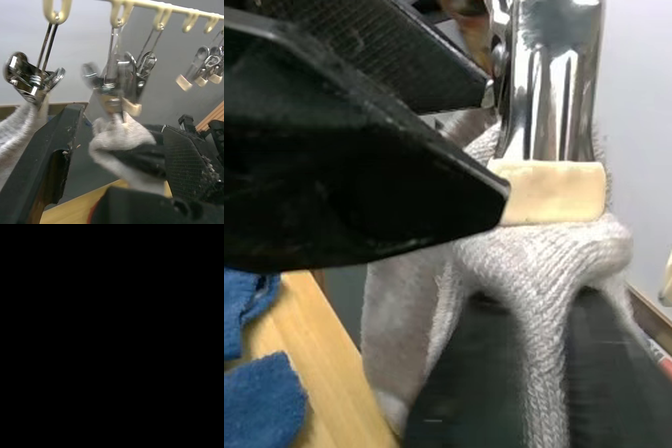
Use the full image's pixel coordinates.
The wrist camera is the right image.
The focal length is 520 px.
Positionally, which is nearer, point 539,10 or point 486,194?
point 486,194

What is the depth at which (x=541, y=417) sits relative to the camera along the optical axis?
6.3 centimetres

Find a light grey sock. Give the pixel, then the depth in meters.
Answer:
[544,256], 0.078 meters

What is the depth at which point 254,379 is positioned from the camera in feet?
0.87

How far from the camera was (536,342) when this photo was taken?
0.07 m

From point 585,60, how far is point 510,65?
0.047 ft

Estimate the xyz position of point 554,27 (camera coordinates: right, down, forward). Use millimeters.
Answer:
(20, -37, 97)

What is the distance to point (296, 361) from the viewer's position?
11.39 inches

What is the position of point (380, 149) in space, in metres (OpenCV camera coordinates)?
(-0.008, -0.009, 0.062)

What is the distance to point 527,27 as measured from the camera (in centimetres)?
9.8

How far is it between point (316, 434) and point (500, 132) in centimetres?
21.0

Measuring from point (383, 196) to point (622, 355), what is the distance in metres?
0.04

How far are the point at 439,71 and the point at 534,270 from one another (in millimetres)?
50

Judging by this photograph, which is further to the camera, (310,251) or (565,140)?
(565,140)

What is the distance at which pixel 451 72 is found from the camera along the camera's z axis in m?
0.10

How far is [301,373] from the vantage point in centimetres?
28.4

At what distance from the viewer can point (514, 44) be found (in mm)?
99
